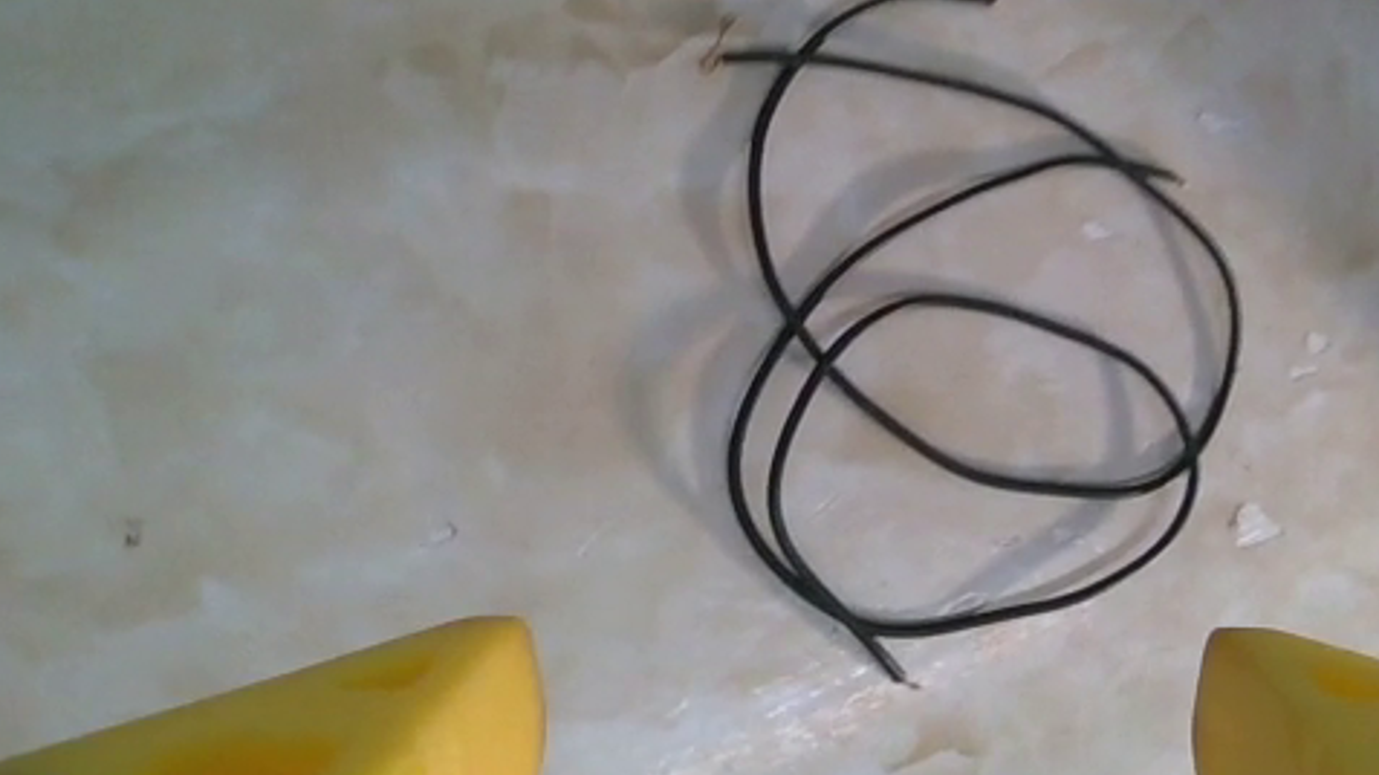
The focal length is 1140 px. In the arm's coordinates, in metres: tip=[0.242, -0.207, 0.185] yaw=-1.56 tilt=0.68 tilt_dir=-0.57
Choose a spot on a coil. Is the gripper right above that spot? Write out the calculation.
Coil: pixel (793, 331)
Spot straight below the gripper: (544, 491)
Offset right in the picture ~ 0.056 m
Offset up in the picture ~ 0.036 m
Picture right, in the arm's axes = (cos(yaw), sin(yaw)) = (cos(-1.56), sin(-1.56)) = (0.011, -1.000)
Picture up, in the arm's axes = (-sin(yaw), cos(yaw)) = (1.000, 0.011)
Move = offset right * picture right + offset up * picture up = 0.056 * (0.011, -1.000) + 0.036 * (1.000, 0.011) = (0.037, -0.056) m
New position = tip + move = (0.242, -0.207) + (0.037, -0.056) = (0.279, -0.263) m
Distance to move = sqrt(0.037**2 + (-0.056)**2) = 0.067 m
Lined up (within 0.02 m)? 0.067 >= 0.02, so no
